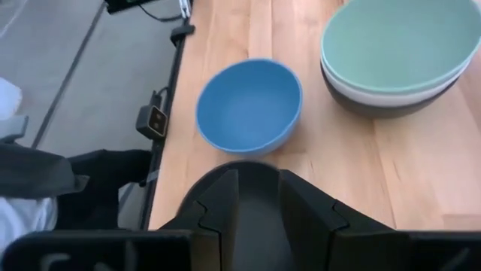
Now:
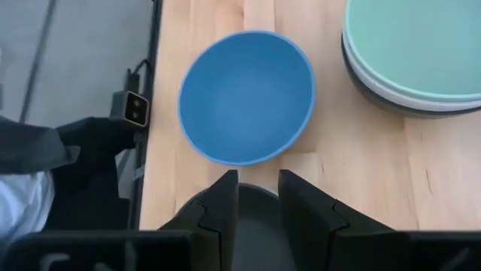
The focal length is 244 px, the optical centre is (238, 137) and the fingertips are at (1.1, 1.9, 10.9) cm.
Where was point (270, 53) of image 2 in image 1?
[267, 75]
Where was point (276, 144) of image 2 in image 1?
[269, 138]
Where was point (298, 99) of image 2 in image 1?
[290, 107]
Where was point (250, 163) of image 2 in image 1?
[251, 150]
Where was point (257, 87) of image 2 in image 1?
[257, 104]
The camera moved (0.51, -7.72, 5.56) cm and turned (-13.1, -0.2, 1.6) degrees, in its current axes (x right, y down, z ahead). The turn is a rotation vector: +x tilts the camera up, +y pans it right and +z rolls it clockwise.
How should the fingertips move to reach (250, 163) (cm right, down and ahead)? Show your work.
In image 1: (251, 150)
Lens distortion: small
Corrected for the turn = (251, 150) rotated by (13.1, 0.2, -1.6) degrees = (252, 93)
Parallax in y = 93 − 163 = -70 px
Pixels from centre = 93 − 137 = -44 px
Depth = (focal length × move down − pixels from centre × move ahead) / parallax = (244 × (-7.72) − (-44) × 5.56) / (-70) = (-1883.68 − (-244.64)) / (-70) = -1639.04 / (-70) = 23.4 cm
Right of the camera = (x − centre x) × depth / focal length = (250 − 238) × 23.4 / 244 = 1.2 cm
Down from the camera = (y − centre y) × depth / focal length = (163 − 137) × 23.4 / 244 = 2.5 cm
From the fingertips = (right, down, depth) − fingertips = (1.2, 2.5, 23.4) − (1.1, 1.9, 10.9) = (0.1, 0.6, 12.5) cm
Would the fingertips close on that exact spot? no
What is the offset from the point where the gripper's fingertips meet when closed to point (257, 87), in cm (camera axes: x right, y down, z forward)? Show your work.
In image 1: (257, 104)
Lens distortion: small
Corrected for the turn = (257, 104) rotated by (13.1, 0.2, -1.6) degrees = (257, 44)
Parallax in y = 44 − 87 = -43 px
Pixels from centre = 44 − 137 = -93 px
Depth = (focal length × move down − pixels from centre × move ahead) / parallax = (244 × (-7.72) − (-93) × 5.56) / (-43) = (-1883.68 − (-517.08)) / (-43) = -1366.6 / (-43) = 31.8 cm
Right of the camera = (x − centre x) × depth / focal length = (257 − 238) × 31.8 / 244 = 2.5 cm
Down from the camera = (y − centre y) × depth / focal length = (87 − 137) × 31.8 / 244 = -6.5 cm
From the fingertips = (right, down, depth) − fingertips = (2.5, -6.5, 31.8) − (1.1, 1.9, 10.9) = (1.4, -8.4, 20.9) cm
Would the fingertips close on that exact spot? no
